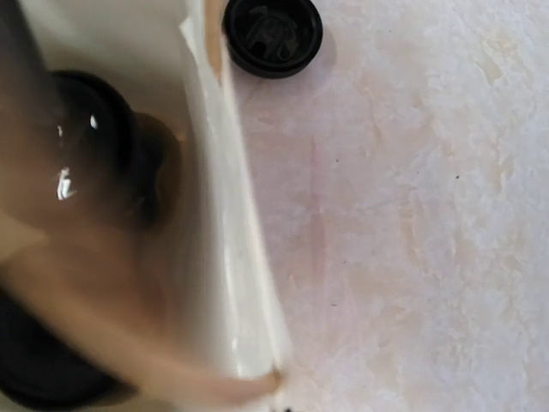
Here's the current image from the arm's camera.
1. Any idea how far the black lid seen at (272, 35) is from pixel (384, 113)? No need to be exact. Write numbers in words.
five inches
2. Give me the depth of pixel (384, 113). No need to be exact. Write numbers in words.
sixteen inches
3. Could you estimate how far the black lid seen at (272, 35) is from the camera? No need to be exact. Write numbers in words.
fifteen inches
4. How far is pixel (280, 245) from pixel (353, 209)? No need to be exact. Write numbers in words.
three inches
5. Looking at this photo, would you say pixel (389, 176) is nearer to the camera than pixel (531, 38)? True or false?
true
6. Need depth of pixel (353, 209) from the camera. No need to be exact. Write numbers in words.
fifteen inches
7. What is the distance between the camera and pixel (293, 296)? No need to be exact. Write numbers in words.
fourteen inches
